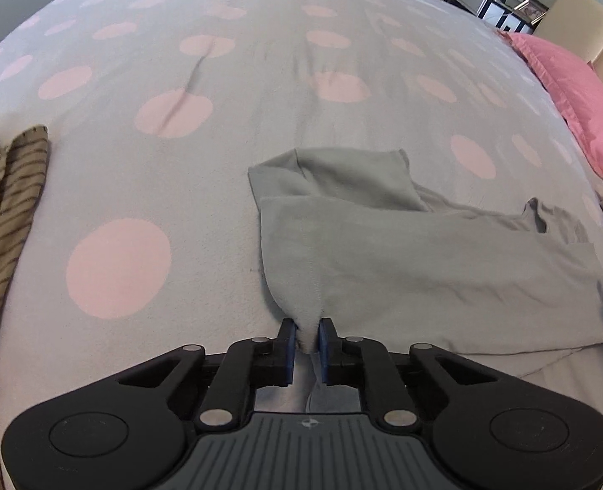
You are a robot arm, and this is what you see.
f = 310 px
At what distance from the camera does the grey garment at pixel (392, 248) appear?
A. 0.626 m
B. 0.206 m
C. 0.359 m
B

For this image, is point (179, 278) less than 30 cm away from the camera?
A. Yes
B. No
A

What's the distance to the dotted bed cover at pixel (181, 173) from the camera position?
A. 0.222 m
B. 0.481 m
A

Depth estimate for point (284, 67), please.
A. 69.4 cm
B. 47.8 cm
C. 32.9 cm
C

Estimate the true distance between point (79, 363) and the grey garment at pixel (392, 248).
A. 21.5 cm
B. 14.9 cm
A

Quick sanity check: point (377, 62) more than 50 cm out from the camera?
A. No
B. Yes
A

